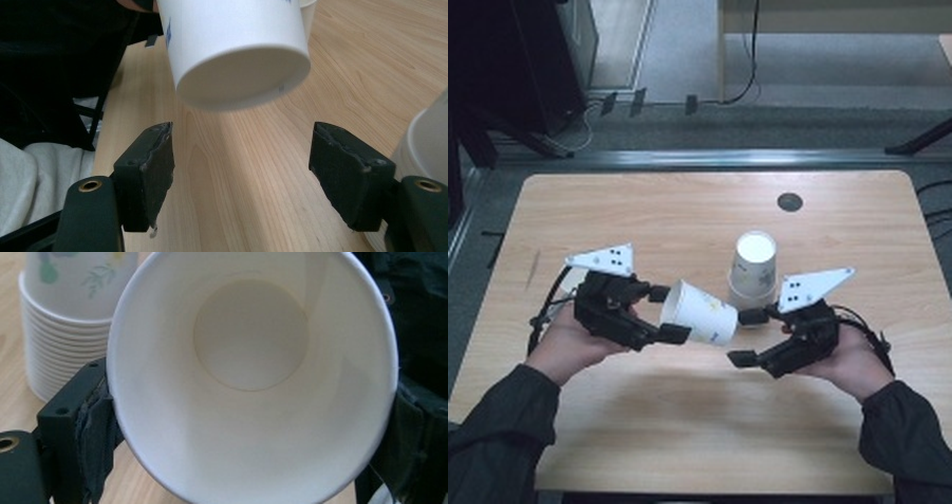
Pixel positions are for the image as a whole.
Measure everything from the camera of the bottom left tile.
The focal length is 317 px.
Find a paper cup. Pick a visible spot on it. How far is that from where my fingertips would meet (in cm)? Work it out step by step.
Where the fingertips would meet: pixel (228, 377), depth ≈ 11.2 cm
Paper cup: pixel (252, 361), depth ≈ 13.9 cm
Ahead = object depth − fingertip depth = 13.9 − 11.2 = 2.7 cm
Right of the fingertips ≈ 1.3 cm
Down from the fingertips ≈ -0.6 cm
Straight-line distance = √(ahead² + right² + down²) = √(2.7² + 1.3² + (-0.6)²) = 3.1 cm
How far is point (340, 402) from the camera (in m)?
0.094
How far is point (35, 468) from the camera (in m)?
0.061
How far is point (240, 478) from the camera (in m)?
0.092
